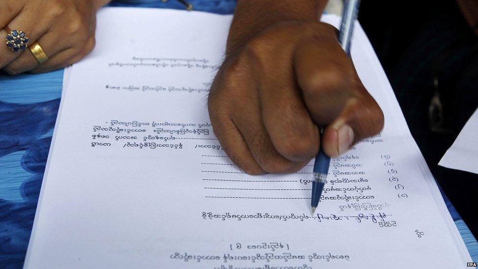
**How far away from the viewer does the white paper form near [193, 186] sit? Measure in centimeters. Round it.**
Around 35 centimeters

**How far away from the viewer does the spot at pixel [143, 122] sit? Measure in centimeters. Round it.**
Around 39 centimeters

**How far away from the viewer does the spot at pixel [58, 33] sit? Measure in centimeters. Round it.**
Around 41 centimeters

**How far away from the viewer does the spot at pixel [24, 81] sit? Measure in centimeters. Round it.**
Around 41 centimeters

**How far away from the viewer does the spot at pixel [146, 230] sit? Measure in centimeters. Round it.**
Around 33 centimeters

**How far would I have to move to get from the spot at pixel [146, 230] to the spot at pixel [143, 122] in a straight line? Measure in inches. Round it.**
Around 3 inches

